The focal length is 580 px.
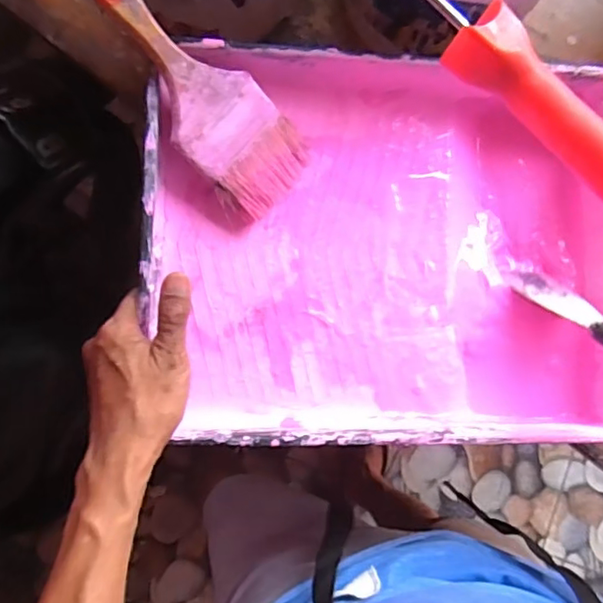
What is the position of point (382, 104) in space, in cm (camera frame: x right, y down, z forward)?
(6.4, -15.6, 45.7)

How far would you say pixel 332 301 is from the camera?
1.483 ft

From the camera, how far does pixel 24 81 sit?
0.667 metres

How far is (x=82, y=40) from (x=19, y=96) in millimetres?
170

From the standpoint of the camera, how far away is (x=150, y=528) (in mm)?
1236

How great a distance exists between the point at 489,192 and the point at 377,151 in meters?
0.113

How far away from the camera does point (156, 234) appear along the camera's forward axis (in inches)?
16.42

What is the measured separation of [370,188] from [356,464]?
0.831m

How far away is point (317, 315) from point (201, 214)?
117mm

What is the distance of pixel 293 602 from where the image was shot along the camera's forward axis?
1.433 feet

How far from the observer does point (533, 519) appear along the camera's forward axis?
1.246 metres

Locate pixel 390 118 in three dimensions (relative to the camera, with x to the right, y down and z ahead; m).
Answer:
(0.071, -0.146, 0.461)

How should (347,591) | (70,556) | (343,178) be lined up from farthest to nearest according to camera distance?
(343,178)
(347,591)
(70,556)

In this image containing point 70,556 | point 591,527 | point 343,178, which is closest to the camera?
point 70,556

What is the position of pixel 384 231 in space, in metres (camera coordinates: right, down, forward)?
(0.066, -0.056, 0.462)

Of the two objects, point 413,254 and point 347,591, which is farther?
point 413,254

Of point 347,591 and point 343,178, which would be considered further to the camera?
point 343,178

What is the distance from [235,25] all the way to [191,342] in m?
0.275

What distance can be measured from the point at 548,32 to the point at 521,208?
0.598 ft

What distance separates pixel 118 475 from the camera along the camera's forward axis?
336 mm

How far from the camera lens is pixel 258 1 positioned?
47.4cm

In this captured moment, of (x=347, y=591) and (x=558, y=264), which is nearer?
(x=347, y=591)

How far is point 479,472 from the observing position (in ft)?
4.107
